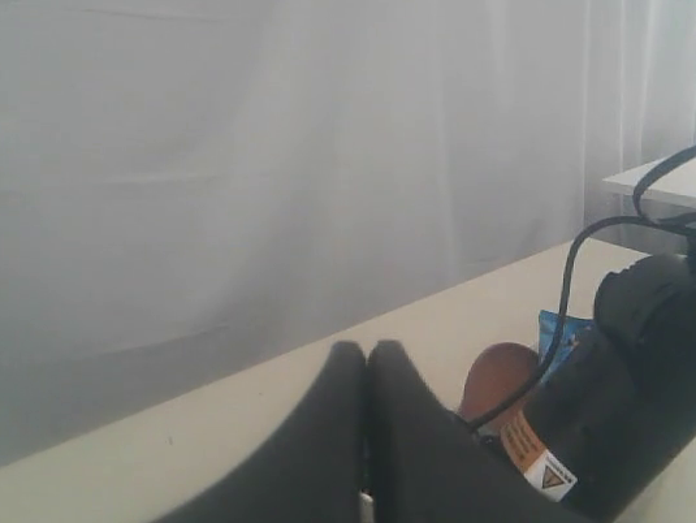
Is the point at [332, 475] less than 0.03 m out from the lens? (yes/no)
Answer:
No.
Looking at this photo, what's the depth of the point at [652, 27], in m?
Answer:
Approx. 1.459 m.
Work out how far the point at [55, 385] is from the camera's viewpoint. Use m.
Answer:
Approx. 0.921 m.
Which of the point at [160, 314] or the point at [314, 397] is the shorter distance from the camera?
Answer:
The point at [314, 397].
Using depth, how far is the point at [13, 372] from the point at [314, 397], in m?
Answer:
Approx. 0.912 m.
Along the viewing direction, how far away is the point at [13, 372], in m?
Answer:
Approx. 0.883 m.
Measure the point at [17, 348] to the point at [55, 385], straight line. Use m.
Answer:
Approx. 0.079 m.
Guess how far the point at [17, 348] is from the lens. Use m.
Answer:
Approx. 0.877 m.
